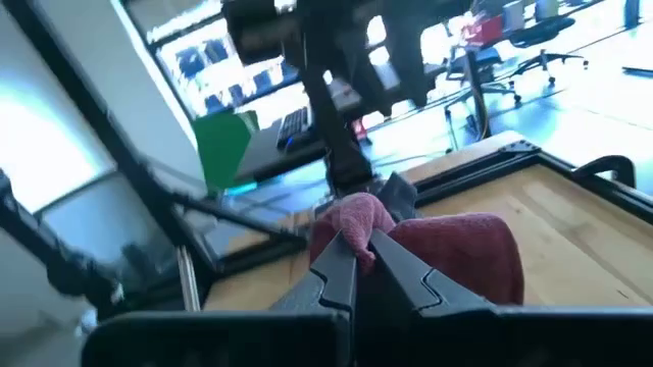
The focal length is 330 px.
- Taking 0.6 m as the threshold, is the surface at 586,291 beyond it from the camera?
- Nope
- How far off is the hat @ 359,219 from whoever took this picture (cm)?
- 10.2 cm
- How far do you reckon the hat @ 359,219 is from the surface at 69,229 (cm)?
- 194.8 cm
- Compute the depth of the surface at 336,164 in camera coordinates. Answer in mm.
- 612 mm
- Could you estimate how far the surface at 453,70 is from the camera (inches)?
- 129.4 in
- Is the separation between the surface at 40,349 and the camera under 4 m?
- Yep
